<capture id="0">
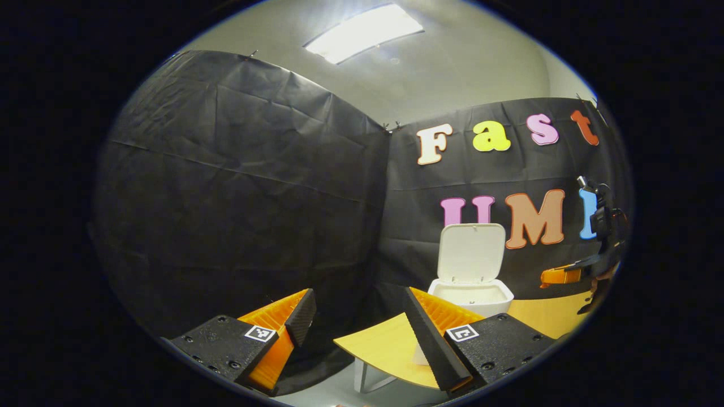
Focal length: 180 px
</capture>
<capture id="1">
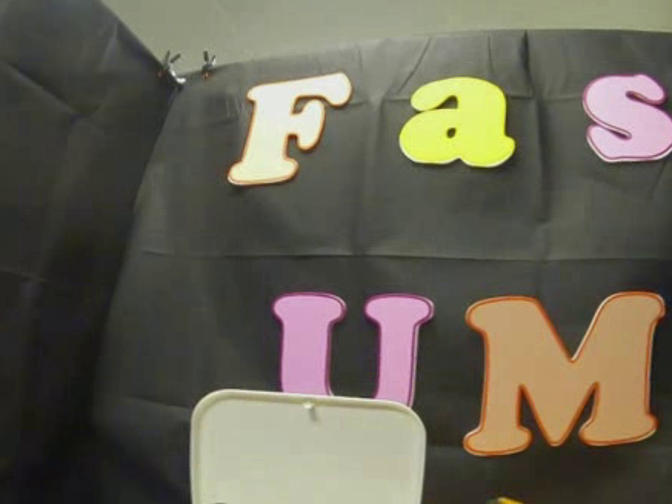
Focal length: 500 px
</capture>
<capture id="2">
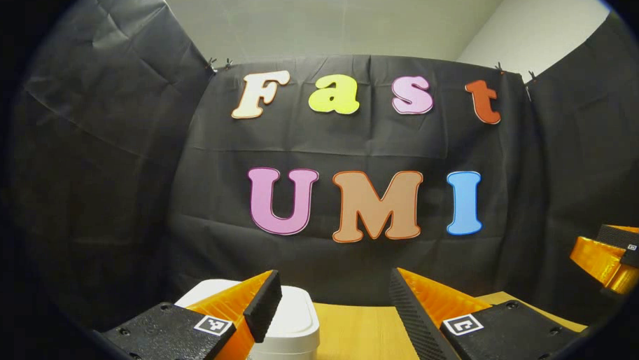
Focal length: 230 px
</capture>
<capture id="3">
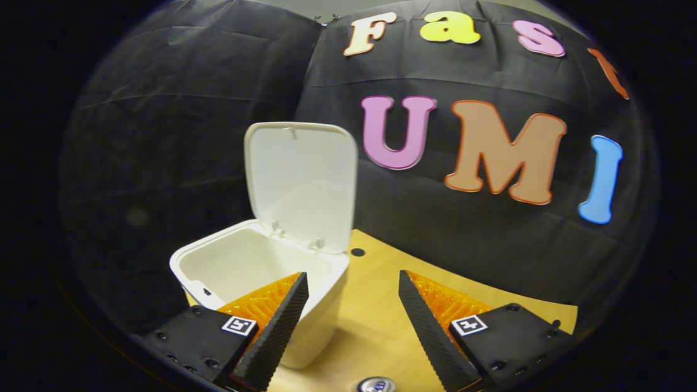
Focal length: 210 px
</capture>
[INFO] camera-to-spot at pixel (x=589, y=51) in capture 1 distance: 89.1 cm
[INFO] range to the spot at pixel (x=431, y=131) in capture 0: 108.5 cm
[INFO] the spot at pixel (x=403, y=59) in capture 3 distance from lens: 65.6 cm
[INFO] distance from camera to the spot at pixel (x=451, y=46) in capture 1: 102.6 cm
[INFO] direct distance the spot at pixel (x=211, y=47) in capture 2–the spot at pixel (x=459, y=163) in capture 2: 302.2 cm
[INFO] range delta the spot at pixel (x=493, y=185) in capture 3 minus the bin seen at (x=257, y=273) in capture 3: 19.8 cm
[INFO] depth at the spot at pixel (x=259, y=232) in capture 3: 32.8 cm
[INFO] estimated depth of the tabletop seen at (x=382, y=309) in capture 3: 45.4 cm
